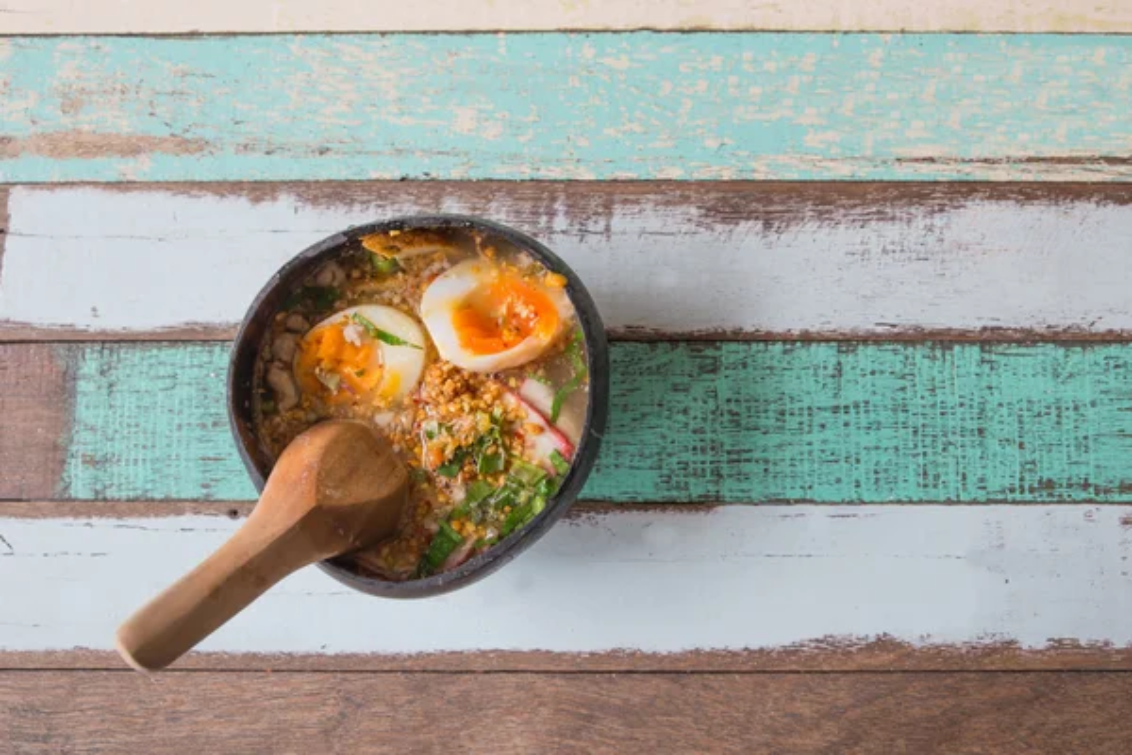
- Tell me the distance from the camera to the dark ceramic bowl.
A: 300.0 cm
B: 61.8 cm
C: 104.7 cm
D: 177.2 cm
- B
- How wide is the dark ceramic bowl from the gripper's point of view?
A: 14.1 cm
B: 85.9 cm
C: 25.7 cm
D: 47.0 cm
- A
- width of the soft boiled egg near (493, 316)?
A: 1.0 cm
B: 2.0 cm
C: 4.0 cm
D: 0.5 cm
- C
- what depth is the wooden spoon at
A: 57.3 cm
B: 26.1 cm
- A
